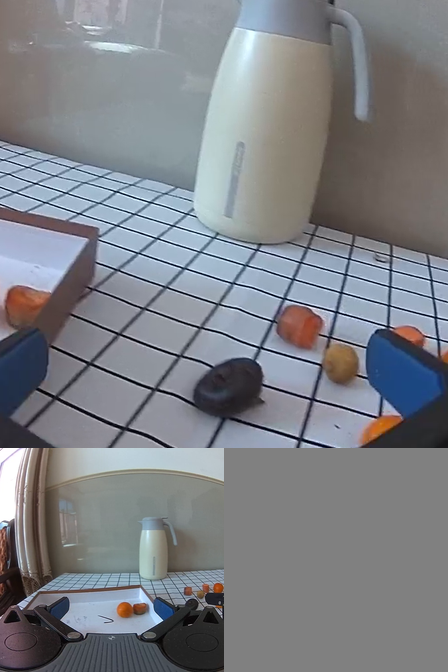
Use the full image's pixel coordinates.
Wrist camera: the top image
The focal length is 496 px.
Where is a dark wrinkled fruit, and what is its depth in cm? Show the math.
Pixel: (228, 383)
Edges: (194, 406), (262, 372)
Span in the image = √((262 - 194)² + (406 - 372)²) = 76 px
Actual span ≈ 4.5 cm
Distance from the camera = focal length × actual span / span in the image = 496 × 4.5 / 76 = 29.4 cm
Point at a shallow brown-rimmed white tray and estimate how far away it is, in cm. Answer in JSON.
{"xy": [82, 260], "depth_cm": 36.1}
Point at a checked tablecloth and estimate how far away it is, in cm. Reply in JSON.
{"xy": [155, 243], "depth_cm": 49.4}
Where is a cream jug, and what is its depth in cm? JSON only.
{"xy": [274, 124], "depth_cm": 47.8}
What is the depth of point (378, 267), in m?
0.511
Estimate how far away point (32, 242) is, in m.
0.398
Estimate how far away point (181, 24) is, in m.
0.616
